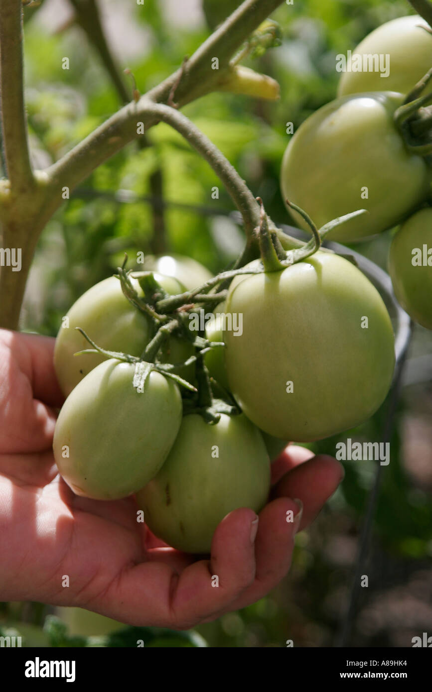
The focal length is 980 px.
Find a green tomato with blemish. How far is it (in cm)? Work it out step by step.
Location: (206, 480)
Endpoints: (159, 537), (253, 425)
Span in pixels = √((253 − 159)² + (537 − 425)²) = 146 px
True span ≈ 5.5 cm
Depth = focal length × true span ÷ span in pixels = 980 × 5.5 ÷ 146 = 36.9 cm
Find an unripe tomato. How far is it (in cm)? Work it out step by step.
Location: (309, 349)
Endpoints: (305, 441), (315, 253)
Span in pixels = √((315 − 305)² + (441 − 253)²) = 188 px
True span ≈ 6.6 cm
Depth = focal length × true span ÷ span in pixels = 980 × 6.6 ÷ 188 = 34.4 cm
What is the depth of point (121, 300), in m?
0.374
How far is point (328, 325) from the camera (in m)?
0.336
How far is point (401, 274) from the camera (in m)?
0.370
